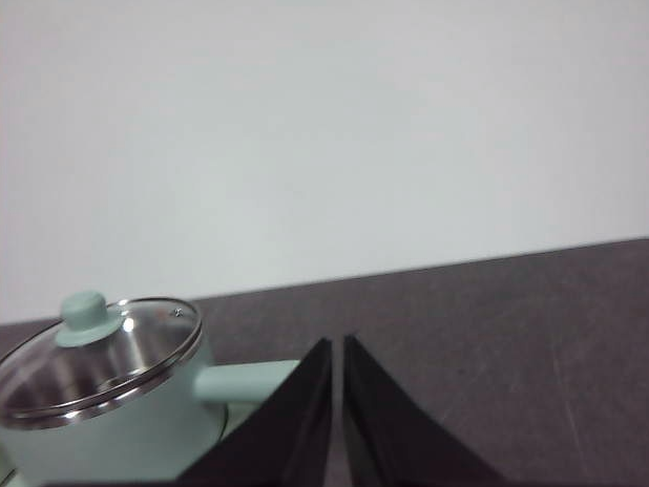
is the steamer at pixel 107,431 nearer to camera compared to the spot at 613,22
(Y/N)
Y
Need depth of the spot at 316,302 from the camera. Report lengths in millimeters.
721 millimeters
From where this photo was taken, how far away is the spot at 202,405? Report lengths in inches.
14.2 inches
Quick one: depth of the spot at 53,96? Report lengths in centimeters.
73.4 centimeters
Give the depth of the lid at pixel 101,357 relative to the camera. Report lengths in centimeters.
34.0 centimeters
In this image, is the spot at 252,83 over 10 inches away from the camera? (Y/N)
Y
